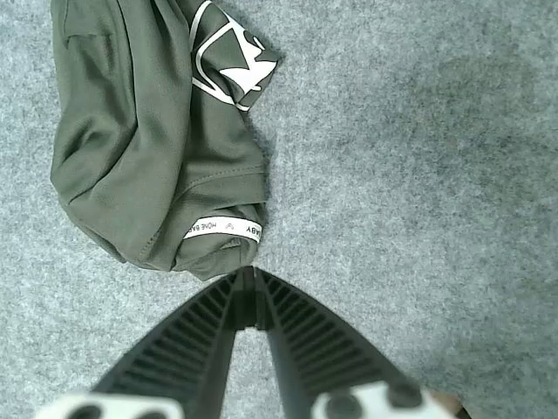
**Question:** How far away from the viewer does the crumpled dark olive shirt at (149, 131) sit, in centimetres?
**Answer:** 21.2

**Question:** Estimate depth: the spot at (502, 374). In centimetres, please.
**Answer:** 23.7

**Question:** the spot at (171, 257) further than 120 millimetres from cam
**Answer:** yes

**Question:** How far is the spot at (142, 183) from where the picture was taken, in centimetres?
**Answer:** 21.7

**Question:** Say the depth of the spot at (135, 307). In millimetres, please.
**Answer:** 272

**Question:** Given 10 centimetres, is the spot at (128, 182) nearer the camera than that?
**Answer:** no

